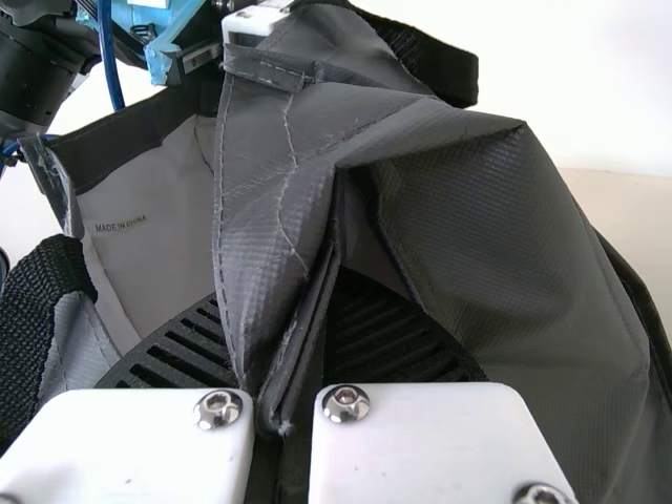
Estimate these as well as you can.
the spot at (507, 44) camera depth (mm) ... 404
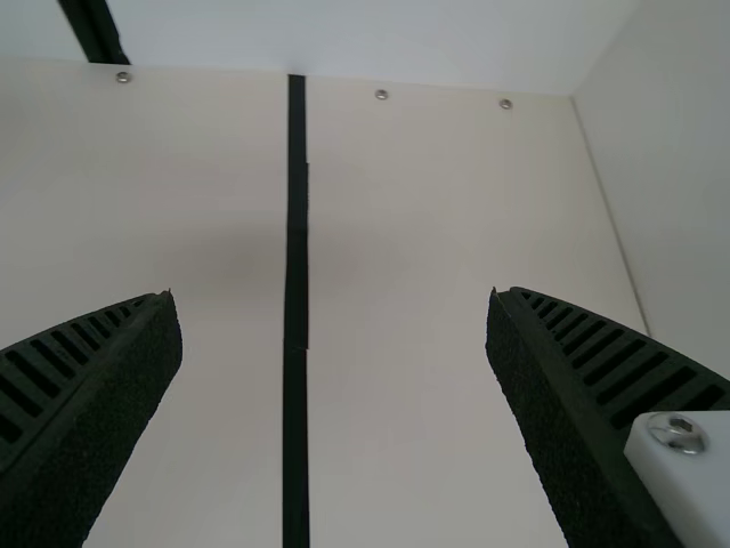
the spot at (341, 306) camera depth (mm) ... 369
